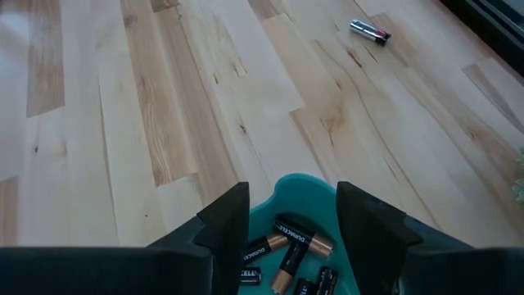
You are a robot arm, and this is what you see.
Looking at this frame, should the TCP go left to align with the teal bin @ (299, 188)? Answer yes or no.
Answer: no
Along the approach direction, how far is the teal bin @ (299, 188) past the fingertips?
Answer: I'd say 66 mm.
